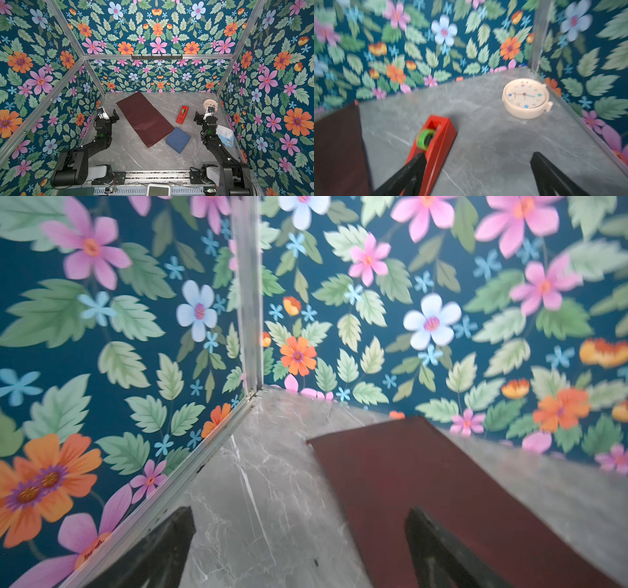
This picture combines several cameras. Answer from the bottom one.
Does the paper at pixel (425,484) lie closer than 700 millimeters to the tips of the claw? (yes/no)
yes
